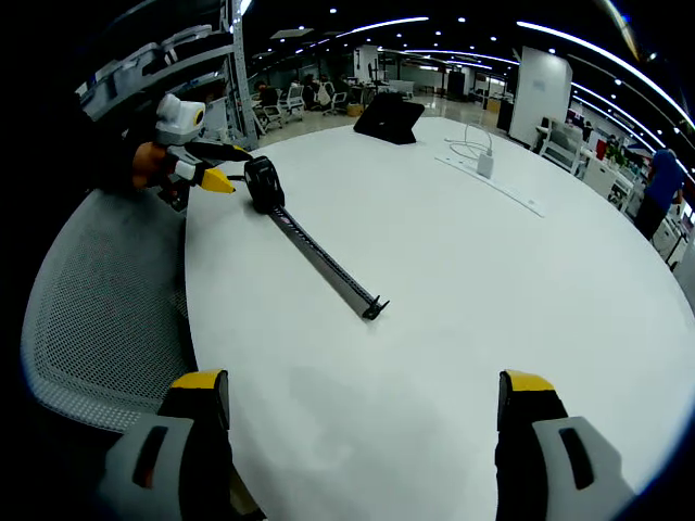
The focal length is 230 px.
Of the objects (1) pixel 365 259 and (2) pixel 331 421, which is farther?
(1) pixel 365 259

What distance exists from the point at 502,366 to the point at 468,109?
6793 mm

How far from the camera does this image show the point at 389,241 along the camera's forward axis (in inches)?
11.64

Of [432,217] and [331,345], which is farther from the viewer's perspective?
[432,217]

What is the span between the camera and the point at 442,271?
25.7cm

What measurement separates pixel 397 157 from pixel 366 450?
551 mm

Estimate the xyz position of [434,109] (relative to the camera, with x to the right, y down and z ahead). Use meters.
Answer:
(1.840, -3.685, 4.253)

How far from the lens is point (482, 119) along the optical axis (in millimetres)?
4228

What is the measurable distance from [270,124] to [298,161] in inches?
187.20

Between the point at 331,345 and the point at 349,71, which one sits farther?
the point at 349,71

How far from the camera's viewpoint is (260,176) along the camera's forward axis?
0.315m

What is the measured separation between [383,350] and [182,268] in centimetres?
33.5

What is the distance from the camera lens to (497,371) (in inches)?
6.76

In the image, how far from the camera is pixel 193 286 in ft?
0.834

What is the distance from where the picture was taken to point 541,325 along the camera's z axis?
7.75 inches

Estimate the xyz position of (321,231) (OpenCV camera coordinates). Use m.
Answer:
(-0.047, -0.048, 0.314)

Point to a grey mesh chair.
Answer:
(99, 315)

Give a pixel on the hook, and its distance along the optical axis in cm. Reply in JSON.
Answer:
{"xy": [375, 309], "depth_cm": 21.1}

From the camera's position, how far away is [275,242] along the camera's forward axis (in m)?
0.304
